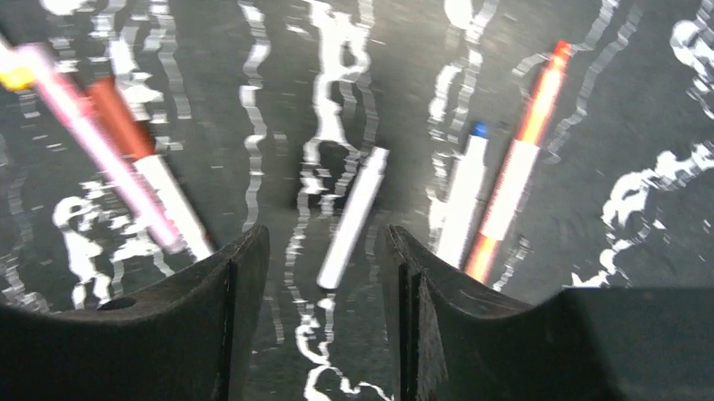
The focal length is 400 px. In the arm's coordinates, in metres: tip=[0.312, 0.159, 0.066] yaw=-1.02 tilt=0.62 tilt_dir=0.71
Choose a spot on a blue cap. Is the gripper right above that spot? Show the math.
Blue cap: at (480, 128)
Spot straight below the gripper: (338, 194)
Error right in the picture ≈ 0.066 m
Error up in the picture ≈ 0.035 m
Picture right, in the arm's axes = (cos(yaw), sin(yaw)) = (cos(-1.02), sin(-1.02)) = (0.523, -0.852)
Picture up, in the arm's axes = (-sin(yaw), cos(yaw)) = (0.852, 0.523)
Move = error right · picture right + error up · picture up = 0.066 · (0.523, -0.852) + 0.035 · (0.852, 0.523) = (0.064, -0.038) m
Goal = tip + move = (0.312, 0.159) + (0.064, -0.038) = (0.376, 0.121) m
Distance to move = √(0.064² + (-0.038)²) = 0.074 m
Lined up (within 0.02 m)? 0.074 ≥ 0.02, so no
